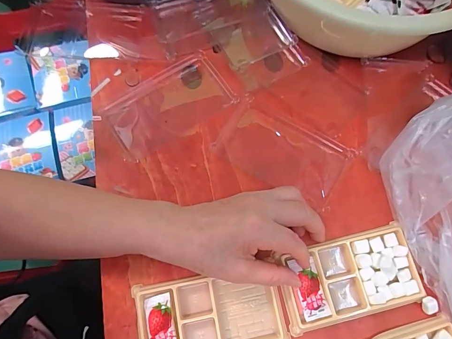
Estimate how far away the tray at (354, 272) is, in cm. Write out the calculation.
Edges: (282, 296), (413, 258)
Physical span ≈ 13.2 cm
Apparent span = √((413 − 282)² + (296 − 258)²) = 136 px
Focal length ≈ 310 px
Depth = focal length × physical span / apparent span = 310 × 13.2 / 136 = 30.1 cm
